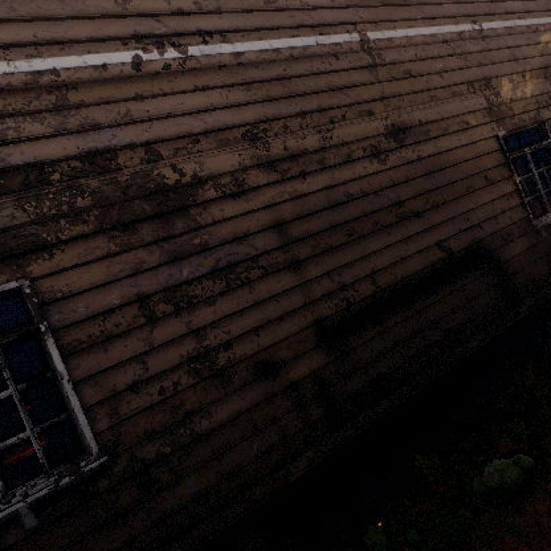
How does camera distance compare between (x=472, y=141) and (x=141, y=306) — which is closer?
(x=141, y=306)

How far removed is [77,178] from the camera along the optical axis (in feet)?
11.2

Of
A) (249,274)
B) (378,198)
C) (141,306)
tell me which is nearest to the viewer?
(141,306)

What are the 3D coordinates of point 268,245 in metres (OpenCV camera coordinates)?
(-0.09, -0.28, 4.24)

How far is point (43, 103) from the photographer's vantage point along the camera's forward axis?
3.39m

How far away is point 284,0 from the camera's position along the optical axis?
502 centimetres

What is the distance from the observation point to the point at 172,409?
11.3 feet

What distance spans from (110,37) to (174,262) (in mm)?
2116

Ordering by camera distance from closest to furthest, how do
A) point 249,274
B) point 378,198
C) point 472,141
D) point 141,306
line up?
1. point 141,306
2. point 249,274
3. point 378,198
4. point 472,141

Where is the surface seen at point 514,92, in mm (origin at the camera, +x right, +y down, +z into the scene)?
(3704, -2849, 7180)

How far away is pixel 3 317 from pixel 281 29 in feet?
13.7

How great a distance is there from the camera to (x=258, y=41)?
4694mm

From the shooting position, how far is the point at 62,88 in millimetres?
3512

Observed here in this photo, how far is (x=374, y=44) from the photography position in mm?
5674

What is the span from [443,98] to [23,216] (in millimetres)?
5600

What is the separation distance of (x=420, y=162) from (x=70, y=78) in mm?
4189

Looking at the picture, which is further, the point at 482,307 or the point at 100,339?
the point at 482,307

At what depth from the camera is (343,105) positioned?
517 centimetres

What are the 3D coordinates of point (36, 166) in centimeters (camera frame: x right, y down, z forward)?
(-192, -87, 327)

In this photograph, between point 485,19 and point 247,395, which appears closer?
point 247,395

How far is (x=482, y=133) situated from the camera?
6.53 metres

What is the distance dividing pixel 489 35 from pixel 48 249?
731cm

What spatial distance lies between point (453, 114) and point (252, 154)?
3429 mm
